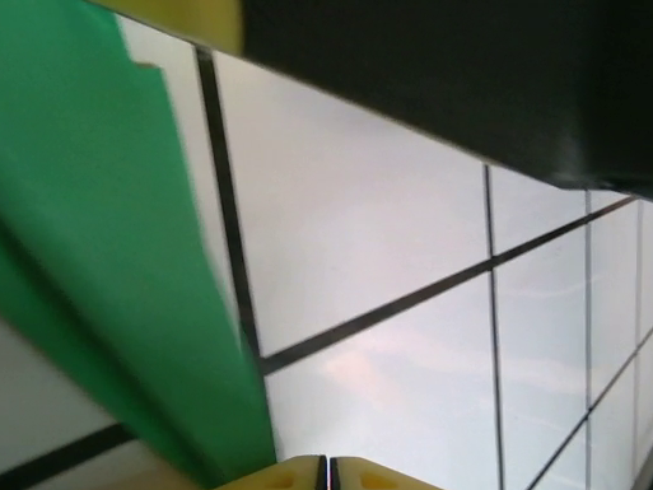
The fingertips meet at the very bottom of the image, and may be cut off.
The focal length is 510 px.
What lateral offset do the fingertips have to make up to be aligned with the green paper sheet at pixel (54,194)? -> Left by 3.8 cm
wrist camera: gripper needs up or down to point at the green paper sheet at pixel (54,194)? -> Up
Estimate depth: the green paper sheet at pixel (54,194). -> 6.9 cm
